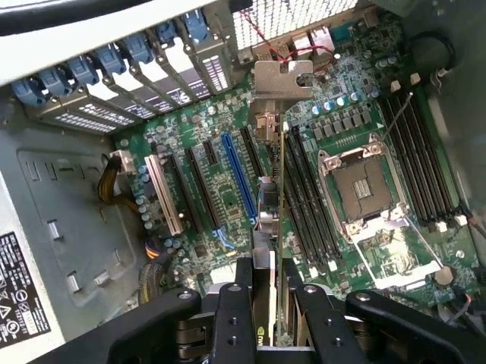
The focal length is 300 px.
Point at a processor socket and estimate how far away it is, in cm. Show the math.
Location: (365, 186)
Opposite edges: (349, 150), (377, 232)
Size in pixels = sqrt((377 - 349)^2 + (232 - 150)^2) = 87 px
Real size ≈ 8.8 cm
Distance from the camera = focal length * real size / size in pixels = 300 * 8.8 / 87 = 30.3 cm
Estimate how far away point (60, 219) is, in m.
0.21
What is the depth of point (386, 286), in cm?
26.3
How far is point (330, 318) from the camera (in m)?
0.09
